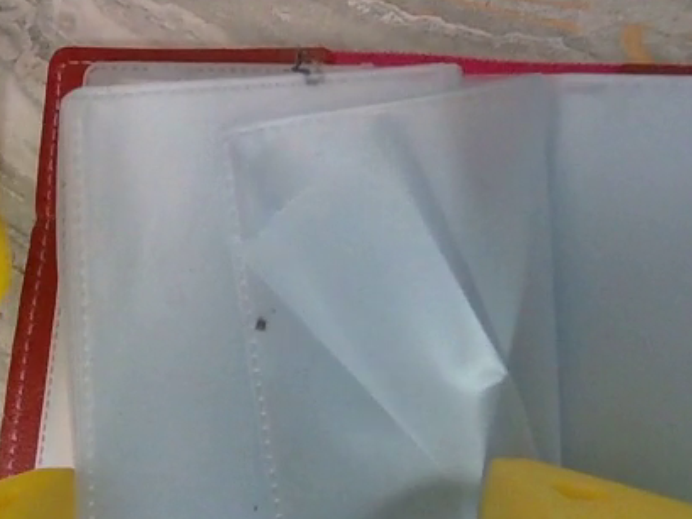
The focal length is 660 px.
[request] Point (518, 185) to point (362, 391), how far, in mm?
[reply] 38
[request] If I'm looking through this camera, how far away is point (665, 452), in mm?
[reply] 99
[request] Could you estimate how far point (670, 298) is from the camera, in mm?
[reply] 99
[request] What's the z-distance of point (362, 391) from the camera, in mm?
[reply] 100
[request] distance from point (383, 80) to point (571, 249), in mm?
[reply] 38
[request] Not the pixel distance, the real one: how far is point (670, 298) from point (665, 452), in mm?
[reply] 22
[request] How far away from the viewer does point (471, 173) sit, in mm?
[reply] 98
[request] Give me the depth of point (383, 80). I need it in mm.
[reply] 105
